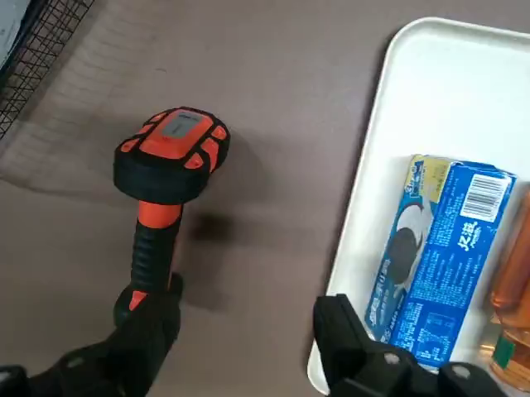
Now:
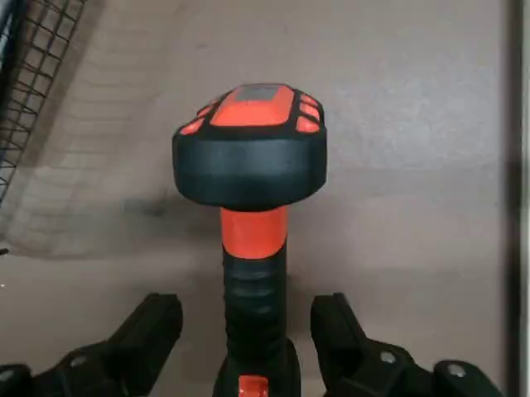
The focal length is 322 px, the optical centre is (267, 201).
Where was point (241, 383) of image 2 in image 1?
[134, 294]
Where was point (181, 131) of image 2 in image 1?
[121, 147]
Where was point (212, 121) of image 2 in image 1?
[140, 146]
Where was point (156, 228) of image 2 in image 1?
[108, 187]
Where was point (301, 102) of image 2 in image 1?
[209, 136]
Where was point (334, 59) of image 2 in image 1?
[250, 104]
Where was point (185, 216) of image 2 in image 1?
hidden
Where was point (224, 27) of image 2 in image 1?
[180, 60]
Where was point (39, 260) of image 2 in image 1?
[19, 188]
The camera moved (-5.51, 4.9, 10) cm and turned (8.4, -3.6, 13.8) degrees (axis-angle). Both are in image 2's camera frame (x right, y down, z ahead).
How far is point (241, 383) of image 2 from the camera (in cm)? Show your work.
Match in image 1: (134, 294)
Lens distortion: small
Corrected for the turn = (134, 294) rotated by (-8.4, 3.6, -13.8) degrees = (182, 373)
Disparity in x = 182 - 241 = -59 px
Pixels from centre = 182 - 267 = -85 px
Depth = (focal length × move right - pixels from centre × move ahead) / disparity = (322 × (-5.51) - (-85) × 10) / (-59) = (-1774.22 - (-850)) / (-59) = -924.22 / (-59) = 15.7 cm
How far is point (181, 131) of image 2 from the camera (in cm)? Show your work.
Match in image 1: (121, 147)
Lens distortion: small
Corrected for the turn = (121, 147) rotated by (-8.4, 3.6, -13.8) degrees = (143, 228)
Disparity in y = 228 - 131 = 97 px
Pixels from centre = 228 - 201 = 27 px
Depth = (focal length × move down - pixels from centre × move ahead) / disparity = (322 × 4.9 - 27 × 10) / 97 = (1577.8 - 270) / 97 = 1307.8 / 97 = 13.5 cm
